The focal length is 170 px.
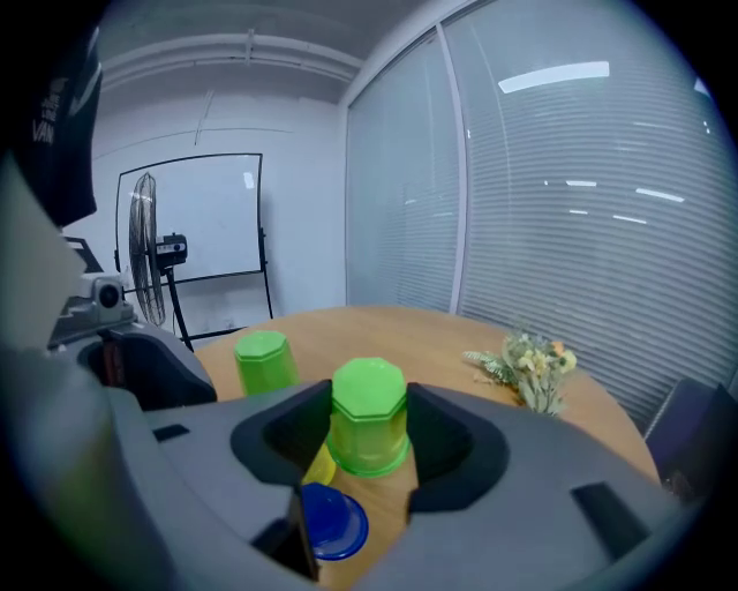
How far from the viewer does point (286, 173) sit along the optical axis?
4.023 feet

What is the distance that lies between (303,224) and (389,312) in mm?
1178

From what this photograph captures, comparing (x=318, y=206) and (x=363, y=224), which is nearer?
(x=363, y=224)

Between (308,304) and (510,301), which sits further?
(308,304)

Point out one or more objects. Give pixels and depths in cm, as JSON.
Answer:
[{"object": "upturned green cup", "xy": [370, 416], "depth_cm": 8.5}]

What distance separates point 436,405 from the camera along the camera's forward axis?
70 millimetres

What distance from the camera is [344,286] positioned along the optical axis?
5.273 ft

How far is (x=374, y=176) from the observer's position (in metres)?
1.02

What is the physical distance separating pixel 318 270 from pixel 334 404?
152.1 cm

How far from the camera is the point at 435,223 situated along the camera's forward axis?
0.72 meters

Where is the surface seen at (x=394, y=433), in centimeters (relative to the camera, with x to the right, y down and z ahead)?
(1.5, 8.5, 9.2)

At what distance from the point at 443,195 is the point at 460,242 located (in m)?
0.23

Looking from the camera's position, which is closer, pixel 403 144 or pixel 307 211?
pixel 403 144

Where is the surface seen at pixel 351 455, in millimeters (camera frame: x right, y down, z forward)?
(-13, 105, 91)

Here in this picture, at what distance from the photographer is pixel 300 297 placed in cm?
152.2

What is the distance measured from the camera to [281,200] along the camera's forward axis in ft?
4.19

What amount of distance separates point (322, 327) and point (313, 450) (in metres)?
0.47

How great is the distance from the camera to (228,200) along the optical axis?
0.94 m
